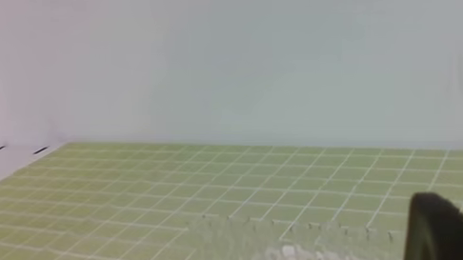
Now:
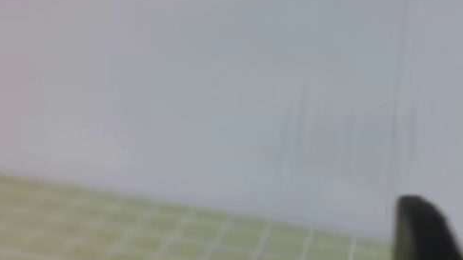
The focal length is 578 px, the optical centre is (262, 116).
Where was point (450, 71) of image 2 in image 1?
out of view
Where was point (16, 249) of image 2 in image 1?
[261, 192]
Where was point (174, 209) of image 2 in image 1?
[366, 154]
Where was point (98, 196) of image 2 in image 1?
[307, 153]
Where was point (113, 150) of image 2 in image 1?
[312, 117]
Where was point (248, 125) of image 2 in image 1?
[415, 79]
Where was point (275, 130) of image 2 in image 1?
[438, 79]
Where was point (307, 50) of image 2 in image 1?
[454, 10]
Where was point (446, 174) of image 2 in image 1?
out of view
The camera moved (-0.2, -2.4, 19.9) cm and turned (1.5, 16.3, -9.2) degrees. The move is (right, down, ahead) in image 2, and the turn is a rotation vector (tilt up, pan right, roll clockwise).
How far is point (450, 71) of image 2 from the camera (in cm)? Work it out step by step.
Same point in image 1: out of view, so can't triangulate
Depth ≈ 57.5 cm
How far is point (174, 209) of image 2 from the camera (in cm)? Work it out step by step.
Same point in image 1: (366, 154)
Lens distortion: small
With the camera's turn undone = (366, 154) rotated by (-1.5, -16.3, 9.2) degrees = (192, 172)
Parallax in y = 172 - 209 = -37 px
Pixels from centre = 172 - 116 = 56 px
Depth = (focal length * move down - pixels from centre * move ahead) / parallax = (578 * (-2.4) - 56 * 19.9) / (-37) = (-1387.2 - 1114.4) / (-37) = -2501.6 / (-37) = 67.6 cm
